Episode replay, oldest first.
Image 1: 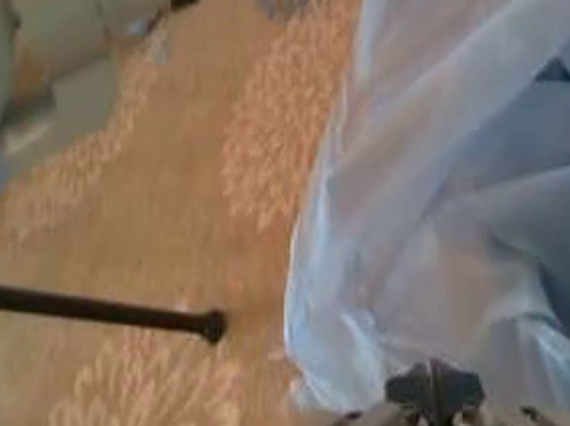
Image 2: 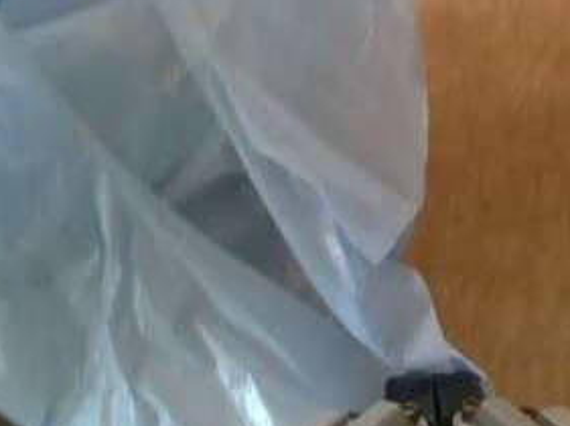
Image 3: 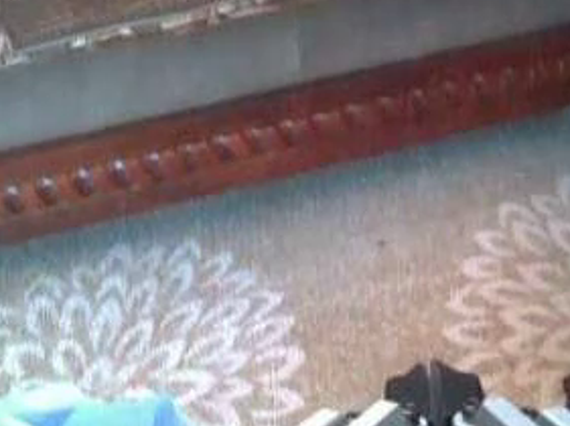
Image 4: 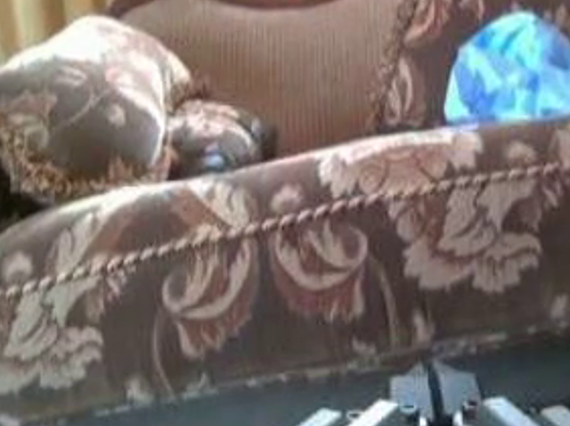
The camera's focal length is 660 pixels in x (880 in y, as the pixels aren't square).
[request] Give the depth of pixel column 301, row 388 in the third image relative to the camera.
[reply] Its depth is about 70.6 cm.
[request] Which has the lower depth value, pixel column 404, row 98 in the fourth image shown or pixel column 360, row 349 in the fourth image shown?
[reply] Pixel column 360, row 349 in the fourth image shown.
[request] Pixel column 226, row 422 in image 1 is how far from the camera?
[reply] 74.9 cm from the camera.
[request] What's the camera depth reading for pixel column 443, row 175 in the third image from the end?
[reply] About 48.0 cm from the camera.
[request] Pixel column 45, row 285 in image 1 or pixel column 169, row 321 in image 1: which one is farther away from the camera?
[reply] Farther: pixel column 45, row 285 in image 1
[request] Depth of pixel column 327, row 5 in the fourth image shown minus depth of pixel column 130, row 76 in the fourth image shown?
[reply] It's 46.4 cm deeper.
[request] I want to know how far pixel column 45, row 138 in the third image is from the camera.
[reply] Looks like 78.9 cm.
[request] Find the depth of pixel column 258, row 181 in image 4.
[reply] Around 96.2 cm.
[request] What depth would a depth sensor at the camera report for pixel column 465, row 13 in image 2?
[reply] 54.9 cm or so.
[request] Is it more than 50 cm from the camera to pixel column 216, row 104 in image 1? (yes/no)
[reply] yes
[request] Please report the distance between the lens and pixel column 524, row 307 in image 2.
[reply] 42.9 cm from the camera.
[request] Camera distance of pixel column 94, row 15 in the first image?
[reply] Depth: 25.9 cm.
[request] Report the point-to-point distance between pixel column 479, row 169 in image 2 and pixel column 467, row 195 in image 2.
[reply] About 2.1 cm, straight-line.
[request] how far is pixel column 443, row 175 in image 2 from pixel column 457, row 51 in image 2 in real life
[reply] Estimated: 9.8 cm.
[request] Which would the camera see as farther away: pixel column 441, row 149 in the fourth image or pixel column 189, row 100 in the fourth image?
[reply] The farther one is pixel column 189, row 100 in the fourth image.
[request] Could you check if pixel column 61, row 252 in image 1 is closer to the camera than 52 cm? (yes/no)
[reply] no
